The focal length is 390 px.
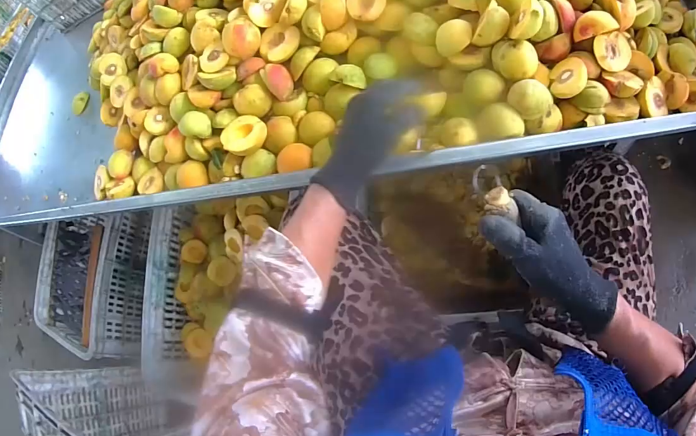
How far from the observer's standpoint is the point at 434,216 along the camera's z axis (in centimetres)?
73.3

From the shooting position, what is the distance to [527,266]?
312 mm

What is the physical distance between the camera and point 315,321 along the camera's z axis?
18.47 inches

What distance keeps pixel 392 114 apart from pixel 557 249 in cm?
23.2

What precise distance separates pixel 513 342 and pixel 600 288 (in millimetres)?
138

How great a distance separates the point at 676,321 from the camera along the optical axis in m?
0.672

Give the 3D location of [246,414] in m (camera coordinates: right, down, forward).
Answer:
(-0.078, 0.142, 0.250)

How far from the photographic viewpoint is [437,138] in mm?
496

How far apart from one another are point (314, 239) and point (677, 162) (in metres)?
0.989

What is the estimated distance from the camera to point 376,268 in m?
0.512

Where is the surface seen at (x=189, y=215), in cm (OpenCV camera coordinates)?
(-39.4, 0.3, 90.6)

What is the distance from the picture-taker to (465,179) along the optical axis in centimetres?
71.3

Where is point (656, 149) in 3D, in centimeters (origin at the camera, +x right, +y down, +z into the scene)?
(81.0, -15.7, 78.3)

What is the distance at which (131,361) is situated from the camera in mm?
891

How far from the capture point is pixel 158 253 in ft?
2.609

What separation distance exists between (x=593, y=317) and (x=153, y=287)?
79.8 centimetres
